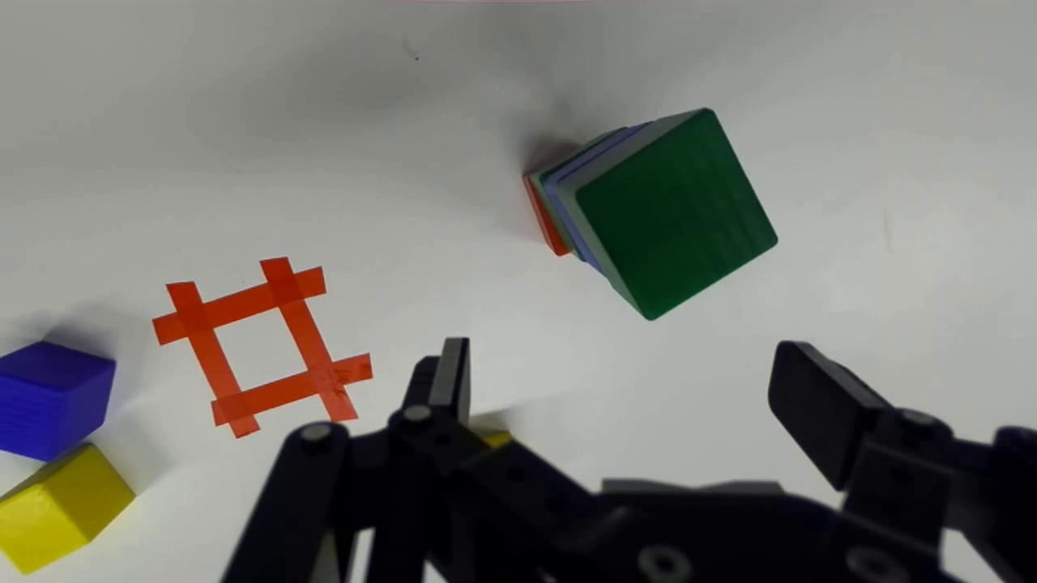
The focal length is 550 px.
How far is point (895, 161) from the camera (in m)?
0.38
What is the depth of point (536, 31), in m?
0.35
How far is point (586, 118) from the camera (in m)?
0.36
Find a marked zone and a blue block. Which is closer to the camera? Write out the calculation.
Marked zone: at (244, 304), depth ≈ 37.2 cm
Blue block: at (52, 402), depth ≈ 32.7 cm
Compare the depths: 32.7 < 37.2
Answer: blue block
